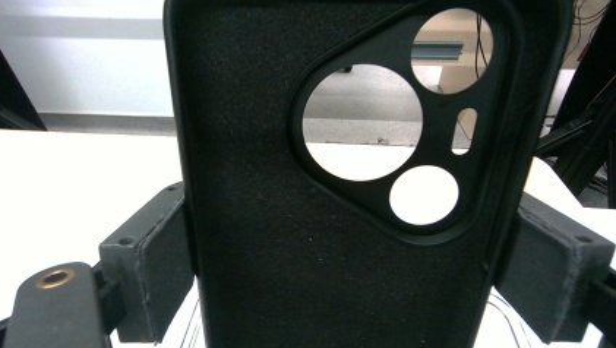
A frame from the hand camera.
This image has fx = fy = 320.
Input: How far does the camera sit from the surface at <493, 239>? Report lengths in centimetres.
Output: I'd say 7.8 cm.
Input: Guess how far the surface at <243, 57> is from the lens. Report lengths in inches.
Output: Estimated at 2.6 in.
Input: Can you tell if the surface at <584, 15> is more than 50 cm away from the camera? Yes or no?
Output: Yes
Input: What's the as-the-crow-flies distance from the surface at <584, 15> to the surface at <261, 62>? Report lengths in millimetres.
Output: About 1430 mm.
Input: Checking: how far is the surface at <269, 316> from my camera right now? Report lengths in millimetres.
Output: Estimated at 89 mm.
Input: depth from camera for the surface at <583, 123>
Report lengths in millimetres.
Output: The depth is 939 mm.
